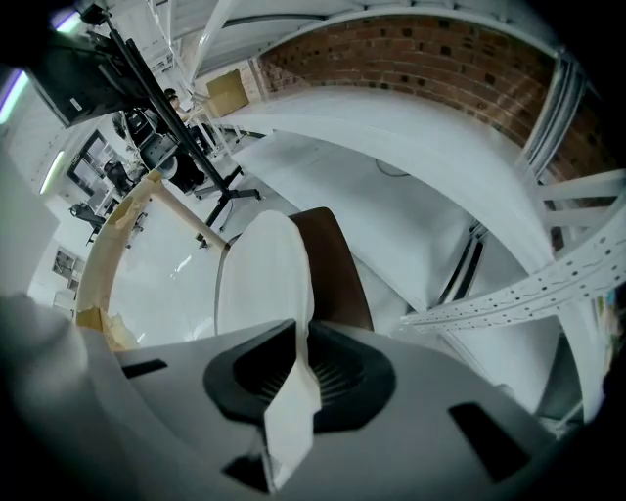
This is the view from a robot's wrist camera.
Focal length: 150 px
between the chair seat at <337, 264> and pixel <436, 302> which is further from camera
Pixel <436, 302>
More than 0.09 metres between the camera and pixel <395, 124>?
Yes
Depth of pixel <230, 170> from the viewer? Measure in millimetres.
1518 millimetres
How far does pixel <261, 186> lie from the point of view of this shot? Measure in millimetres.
1195 millimetres
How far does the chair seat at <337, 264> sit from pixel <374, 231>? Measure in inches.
14.9 inches
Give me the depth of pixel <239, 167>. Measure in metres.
1.293 metres
